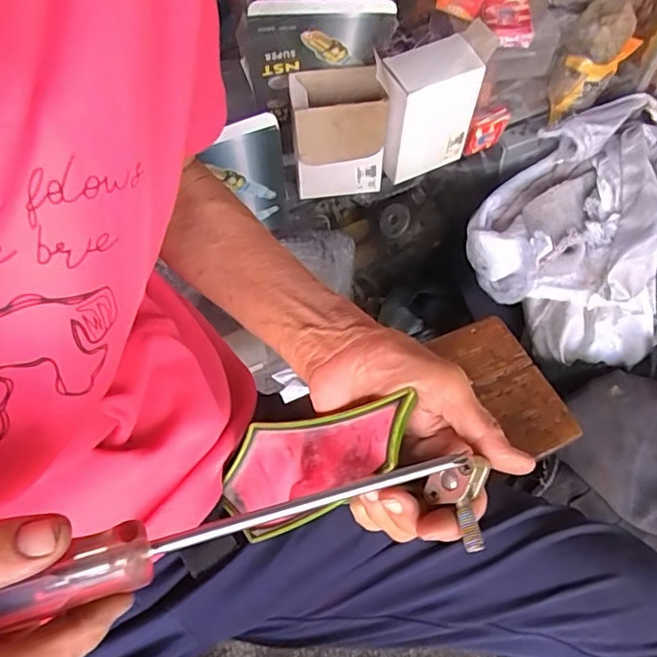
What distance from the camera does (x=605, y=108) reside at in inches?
27.05

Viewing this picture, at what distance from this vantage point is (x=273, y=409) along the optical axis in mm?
457

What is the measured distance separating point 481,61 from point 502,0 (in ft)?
0.298

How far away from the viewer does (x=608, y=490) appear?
66.1cm

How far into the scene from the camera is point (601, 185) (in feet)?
2.256

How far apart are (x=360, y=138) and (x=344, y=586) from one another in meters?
0.407

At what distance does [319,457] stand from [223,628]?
0.159m

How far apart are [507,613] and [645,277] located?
1.455 ft

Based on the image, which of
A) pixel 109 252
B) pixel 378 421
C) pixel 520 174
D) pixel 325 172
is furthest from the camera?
pixel 520 174

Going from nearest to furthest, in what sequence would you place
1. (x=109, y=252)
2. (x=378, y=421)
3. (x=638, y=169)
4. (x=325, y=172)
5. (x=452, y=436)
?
(x=109, y=252) < (x=452, y=436) < (x=378, y=421) < (x=325, y=172) < (x=638, y=169)

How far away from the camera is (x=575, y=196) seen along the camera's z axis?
0.692m

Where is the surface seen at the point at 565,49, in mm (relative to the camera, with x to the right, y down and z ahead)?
(276, -325, 654)

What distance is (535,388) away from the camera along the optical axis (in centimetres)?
53.6

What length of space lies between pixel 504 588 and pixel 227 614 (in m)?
0.185

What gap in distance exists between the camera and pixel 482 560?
39.1 cm

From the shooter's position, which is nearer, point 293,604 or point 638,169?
point 293,604

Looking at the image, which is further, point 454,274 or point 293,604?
point 454,274

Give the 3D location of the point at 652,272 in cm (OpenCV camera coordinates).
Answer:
(37.2, -6.4, 64.6)

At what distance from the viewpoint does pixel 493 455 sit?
288 millimetres

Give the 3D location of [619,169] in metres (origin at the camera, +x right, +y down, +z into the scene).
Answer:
(0.344, -0.189, 0.666)

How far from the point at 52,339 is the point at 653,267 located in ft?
2.092

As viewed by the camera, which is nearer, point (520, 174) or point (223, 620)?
point (223, 620)

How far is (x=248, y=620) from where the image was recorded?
0.359 meters
